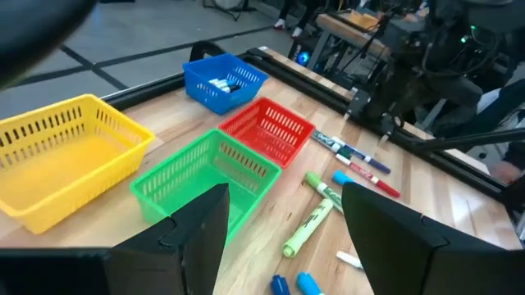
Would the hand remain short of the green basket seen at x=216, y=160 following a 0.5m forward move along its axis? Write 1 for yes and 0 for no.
0
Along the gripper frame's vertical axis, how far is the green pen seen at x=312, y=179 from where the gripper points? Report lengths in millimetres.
You'd move 136mm down.
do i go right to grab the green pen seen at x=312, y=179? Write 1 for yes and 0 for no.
1
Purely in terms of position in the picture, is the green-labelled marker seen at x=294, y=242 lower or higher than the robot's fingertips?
In the picture, the green-labelled marker seen at x=294, y=242 appears lower than the robot's fingertips.
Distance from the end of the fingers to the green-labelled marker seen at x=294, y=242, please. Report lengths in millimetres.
Around 234mm, I'd say.
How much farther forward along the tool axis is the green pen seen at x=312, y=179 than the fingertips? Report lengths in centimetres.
Looks like 29.3cm.
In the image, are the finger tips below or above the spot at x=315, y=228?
In the image, the finger tips are above the spot at x=315, y=228.
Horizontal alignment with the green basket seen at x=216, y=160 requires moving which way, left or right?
Confirmed: left.
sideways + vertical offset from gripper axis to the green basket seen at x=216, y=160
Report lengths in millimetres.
Move 81mm to the left and 91mm down.
